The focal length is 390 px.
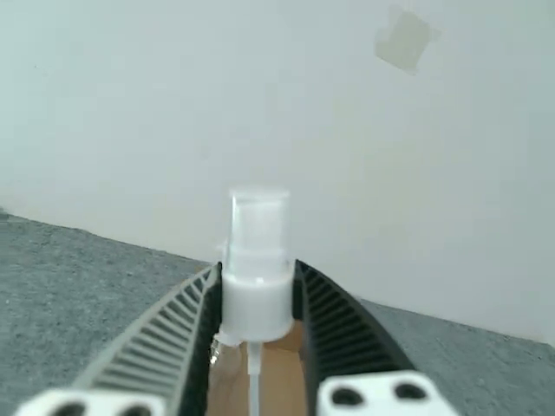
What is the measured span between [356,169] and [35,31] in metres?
0.45

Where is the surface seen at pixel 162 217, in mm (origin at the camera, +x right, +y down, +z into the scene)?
(-175, 7, 599)

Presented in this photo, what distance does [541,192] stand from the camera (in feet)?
2.06

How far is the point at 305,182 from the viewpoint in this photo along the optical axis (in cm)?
59.5

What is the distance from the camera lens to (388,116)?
0.56m

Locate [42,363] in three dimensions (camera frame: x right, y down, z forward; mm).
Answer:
(-204, 131, 340)

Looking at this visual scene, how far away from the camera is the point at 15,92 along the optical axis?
0.49 meters

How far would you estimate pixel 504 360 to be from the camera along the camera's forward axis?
67.3 centimetres

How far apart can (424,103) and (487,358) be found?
44.2 cm

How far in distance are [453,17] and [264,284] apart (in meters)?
0.52

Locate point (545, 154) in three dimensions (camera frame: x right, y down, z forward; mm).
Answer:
(411, -89, 598)

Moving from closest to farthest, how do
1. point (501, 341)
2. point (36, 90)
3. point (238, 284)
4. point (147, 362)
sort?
point (147, 362), point (238, 284), point (36, 90), point (501, 341)

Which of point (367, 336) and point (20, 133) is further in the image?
point (20, 133)

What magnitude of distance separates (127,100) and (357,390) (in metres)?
0.51

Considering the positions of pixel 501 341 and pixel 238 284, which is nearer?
pixel 238 284

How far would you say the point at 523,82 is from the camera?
1.779 feet

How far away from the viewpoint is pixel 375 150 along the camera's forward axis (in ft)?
1.91

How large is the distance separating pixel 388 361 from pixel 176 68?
0.49 m

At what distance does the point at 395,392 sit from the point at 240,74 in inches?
19.35

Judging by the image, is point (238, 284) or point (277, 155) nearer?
point (238, 284)

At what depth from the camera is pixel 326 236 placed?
2.089 feet

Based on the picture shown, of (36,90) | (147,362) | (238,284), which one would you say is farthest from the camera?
(36,90)

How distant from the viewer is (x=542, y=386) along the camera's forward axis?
65.0cm
